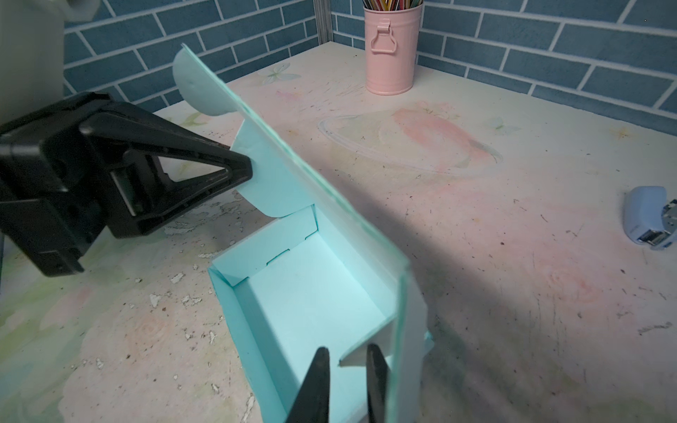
[INFO] point 557,35 range from camera: 0.37 meters
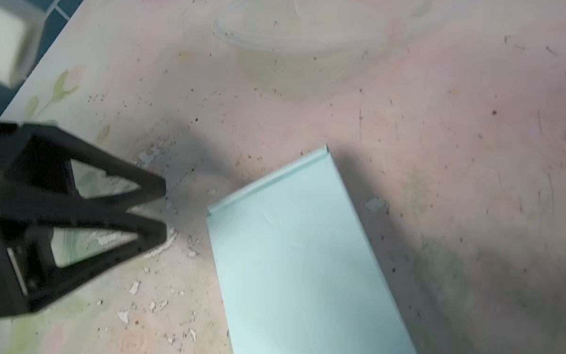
[INFO] point 452,67 range from camera: 0.27 meters
